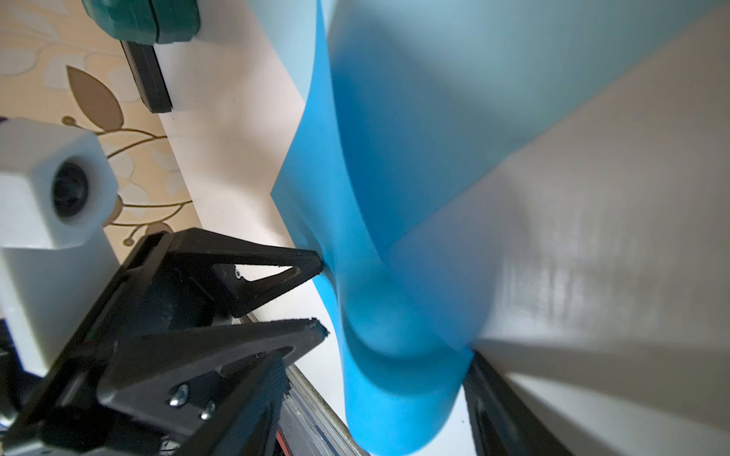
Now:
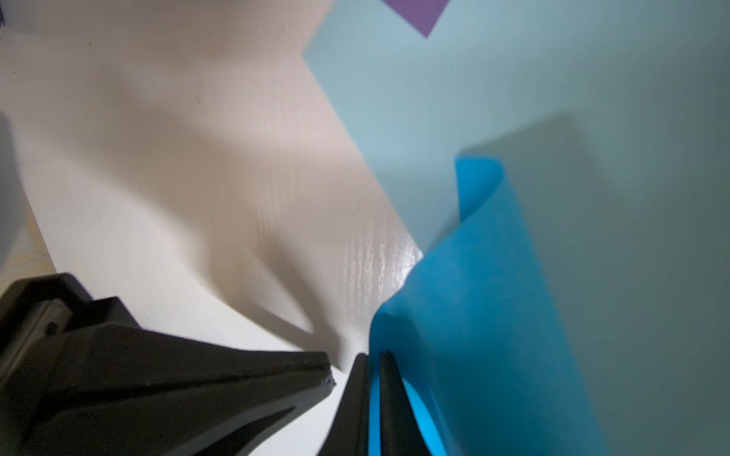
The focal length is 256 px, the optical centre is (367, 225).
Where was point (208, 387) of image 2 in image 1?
[224, 242]
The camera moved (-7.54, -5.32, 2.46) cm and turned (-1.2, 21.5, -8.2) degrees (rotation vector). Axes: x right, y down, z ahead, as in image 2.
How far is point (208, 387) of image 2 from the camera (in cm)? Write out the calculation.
Match in image 1: (224, 242)
Lens distortion: small, but non-square pixels can throw off triangulation
Depth by eye ≈ 7.5 cm
